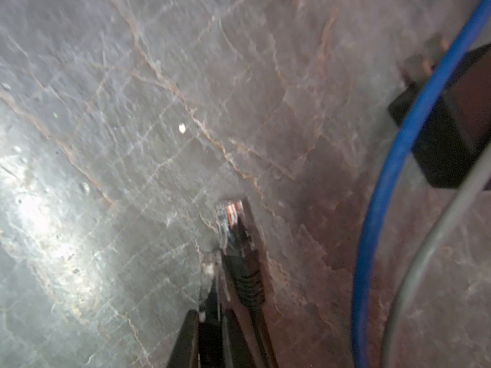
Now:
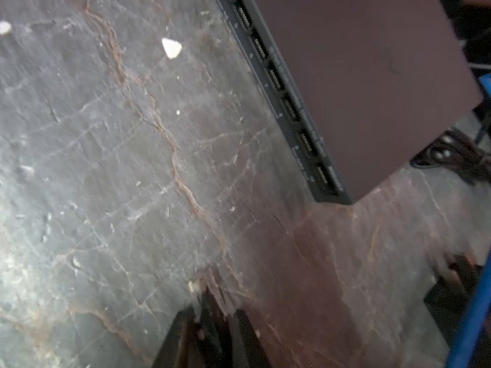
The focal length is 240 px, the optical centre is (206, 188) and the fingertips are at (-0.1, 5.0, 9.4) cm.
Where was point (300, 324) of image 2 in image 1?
[234, 121]
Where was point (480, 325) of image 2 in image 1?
[438, 93]
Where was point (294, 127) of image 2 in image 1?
out of view
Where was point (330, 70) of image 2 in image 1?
out of view
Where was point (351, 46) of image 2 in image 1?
out of view
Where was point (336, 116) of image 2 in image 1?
out of view
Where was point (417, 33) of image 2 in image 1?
out of view
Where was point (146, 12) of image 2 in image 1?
out of view
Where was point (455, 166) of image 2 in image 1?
out of view
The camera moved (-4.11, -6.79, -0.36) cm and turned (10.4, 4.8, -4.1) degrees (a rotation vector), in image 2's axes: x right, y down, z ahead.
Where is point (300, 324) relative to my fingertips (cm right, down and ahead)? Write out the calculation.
Match in image 1: (234, 121)
Lens distortion: small
With the camera's turn undone = (234, 121) rotated by (-10.4, -4.8, 4.1) degrees = (216, 168)
Disparity in y = 168 − 324 = -156 px
Pixels from centre = 168 − 188 = -20 px
Depth = (focal length × move down − pixels from centre × move ahead) / disparity = (240 × (-6.79) − (-20) × (-0.36)) / (-156) = (-1629.6 − 7.2) / (-156) = -1636.8 / (-156) = 10.5 cm
Right of the camera ≈ 4.2 cm
Down from the camera ≈ 5.6 cm
Offset = (right, down, depth) − fingertips = (4.2, 5.6, 10.5) − (-0.1, 5.0, 9.4) = (4.3, 0.6, 1.1) cm
Between the fingers? maybe
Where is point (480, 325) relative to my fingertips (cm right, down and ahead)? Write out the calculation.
Match in image 1: (438, 93)
Lens distortion: small
With the camera's turn undone = (438, 93) rotated by (-10.4, -4.8, 4.1) degrees = (397, 159)
Disparity in y = 159 − 325 = -166 px
Pixels from centre = 159 − 188 = -29 px
Depth = (focal length × move down − pixels from centre × move ahead) / disparity = (240 × (-6.79) − (-29) × (-0.36)) / (-166) = (-1629.6 − 10.44) / (-166) = -1640.04 / (-166) = 9.9 cm
Right of the camera ≈ 11.4 cm
Down from the camera ≈ 5.3 cm
Offset = (right, down, depth) − fingertips = (11.4, 5.3, 9.9) − (-0.1, 5.0, 9.4) = (11.5, 0.3, 0.5) cm
Between the fingers? no
